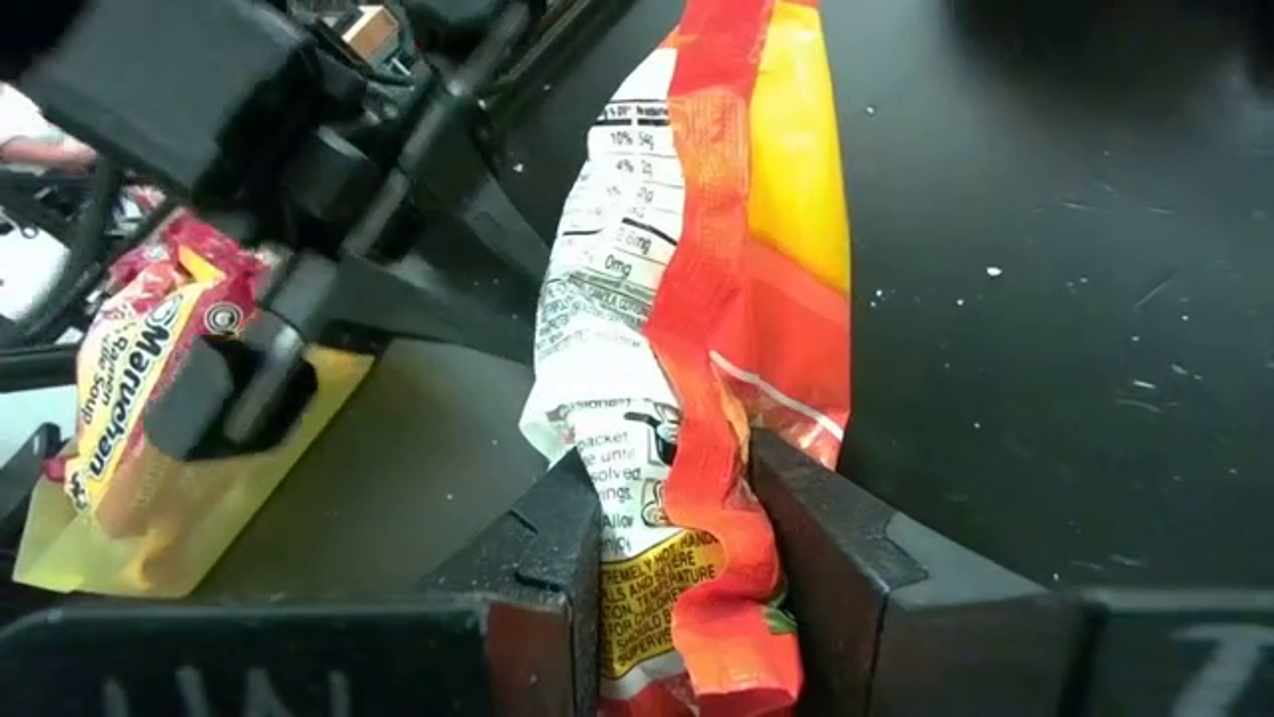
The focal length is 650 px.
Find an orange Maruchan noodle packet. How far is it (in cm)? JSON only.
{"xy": [691, 321], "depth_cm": 9.1}
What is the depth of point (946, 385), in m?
0.163
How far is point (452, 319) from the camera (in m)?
0.196
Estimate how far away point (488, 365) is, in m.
0.298
